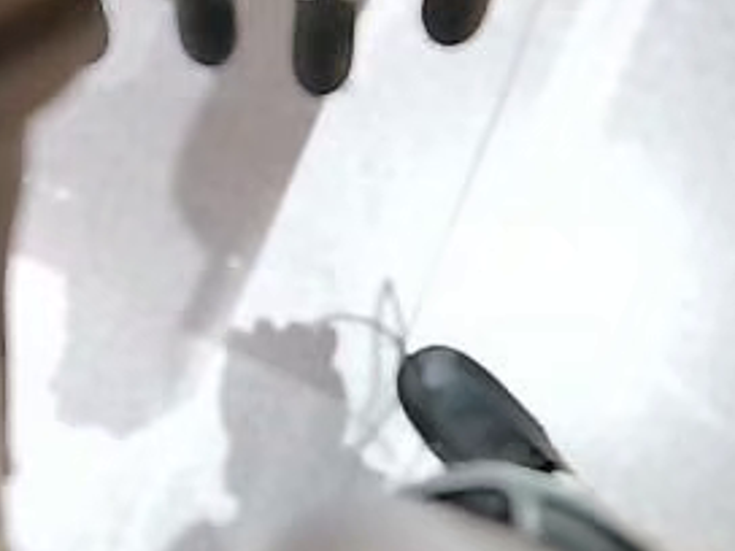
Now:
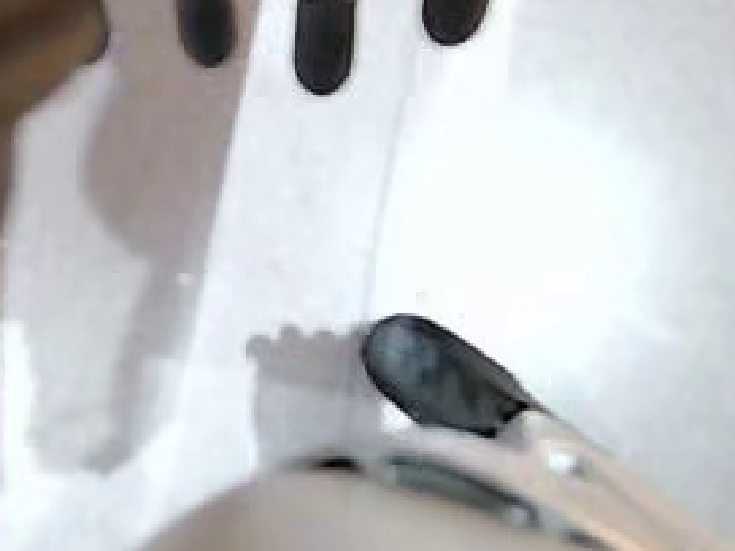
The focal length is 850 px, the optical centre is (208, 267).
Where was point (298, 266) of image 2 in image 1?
[349, 274]
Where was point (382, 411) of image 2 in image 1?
[406, 434]
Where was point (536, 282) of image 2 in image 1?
[587, 342]
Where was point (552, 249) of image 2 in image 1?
[611, 313]
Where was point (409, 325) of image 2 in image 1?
[452, 359]
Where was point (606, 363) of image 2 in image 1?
[641, 438]
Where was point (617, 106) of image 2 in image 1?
[709, 183]
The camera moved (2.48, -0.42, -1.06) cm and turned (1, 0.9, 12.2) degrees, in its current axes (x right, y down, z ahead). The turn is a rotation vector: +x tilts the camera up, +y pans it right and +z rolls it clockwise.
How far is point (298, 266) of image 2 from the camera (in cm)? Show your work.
In image 1: (349, 274)
Lens distortion: small
With the camera's turn undone = (349, 274) rotated by (-1, -0.9, -12.2) degrees = (335, 260)
Parallax in x = 335 − 298 = 37 px
Pixels from centre = 335 − 208 = 127 px
Depth = (focal length × move right − pixels from centre × move ahead) / parallax = (850 × 2.48 − 127 × (-1.06)) / 37 = (2108 − (-134.62)) / 37 = 2242.62 / 37 = 60.6 cm
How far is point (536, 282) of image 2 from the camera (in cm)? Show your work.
In image 1: (587, 342)
Lens distortion: small
With the camera's turn undone = (587, 342) rotated by (-1, -0.9, -12.2) degrees = (580, 276)
Parallax in x = 580 − 536 = 44 px
Pixels from centre = 580 − 208 = 372 px
Depth = (focal length × move right − pixels from centre × move ahead) / parallax = (850 × 2.48 − 372 × (-1.06)) / 44 = (2108 − (-394.32)) / 44 = 2502.32 / 44 = 56.9 cm
